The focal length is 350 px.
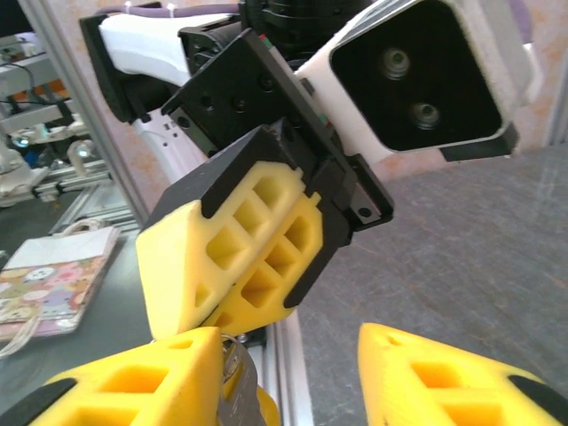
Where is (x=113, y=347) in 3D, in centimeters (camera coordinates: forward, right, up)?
(56.2, -28.5, -22.5)

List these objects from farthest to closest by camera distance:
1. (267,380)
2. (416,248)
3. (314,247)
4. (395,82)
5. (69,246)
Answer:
1. (69,246)
2. (416,248)
3. (267,380)
4. (314,247)
5. (395,82)

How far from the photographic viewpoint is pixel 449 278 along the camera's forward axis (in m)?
0.552

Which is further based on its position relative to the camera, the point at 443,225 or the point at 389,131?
the point at 443,225

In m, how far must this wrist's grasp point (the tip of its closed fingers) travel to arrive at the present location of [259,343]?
0.457

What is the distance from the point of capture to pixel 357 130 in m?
0.143

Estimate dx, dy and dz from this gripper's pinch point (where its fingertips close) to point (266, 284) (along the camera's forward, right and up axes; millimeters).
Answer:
(19, -7, 11)

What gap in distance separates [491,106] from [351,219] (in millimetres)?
85

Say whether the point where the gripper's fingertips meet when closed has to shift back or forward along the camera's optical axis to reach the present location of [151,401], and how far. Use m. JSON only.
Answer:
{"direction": "back", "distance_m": 0.035}

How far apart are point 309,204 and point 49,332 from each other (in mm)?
653

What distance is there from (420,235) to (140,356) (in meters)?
0.640

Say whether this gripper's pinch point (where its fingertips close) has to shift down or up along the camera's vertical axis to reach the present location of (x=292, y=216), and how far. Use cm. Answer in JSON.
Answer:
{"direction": "up", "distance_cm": 3.3}

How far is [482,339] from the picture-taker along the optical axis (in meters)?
0.458

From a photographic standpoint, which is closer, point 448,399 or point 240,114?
point 448,399

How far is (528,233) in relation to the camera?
599mm

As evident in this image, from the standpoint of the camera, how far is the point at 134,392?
0.240ft

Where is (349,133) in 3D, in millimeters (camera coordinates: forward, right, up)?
(146, 26, 32)

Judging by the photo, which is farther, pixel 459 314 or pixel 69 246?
pixel 69 246

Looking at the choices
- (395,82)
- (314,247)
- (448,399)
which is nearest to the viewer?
(448,399)

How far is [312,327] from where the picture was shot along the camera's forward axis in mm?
526

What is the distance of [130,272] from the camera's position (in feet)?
2.349

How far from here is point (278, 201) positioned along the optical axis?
11.2cm

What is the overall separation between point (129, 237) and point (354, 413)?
644mm

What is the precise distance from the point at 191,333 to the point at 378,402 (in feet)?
0.152

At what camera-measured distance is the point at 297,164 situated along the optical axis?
11.8 cm

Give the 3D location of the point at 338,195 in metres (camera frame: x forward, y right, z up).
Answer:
(0.129, 0.019, 0.005)

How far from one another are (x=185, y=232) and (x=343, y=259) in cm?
56.2
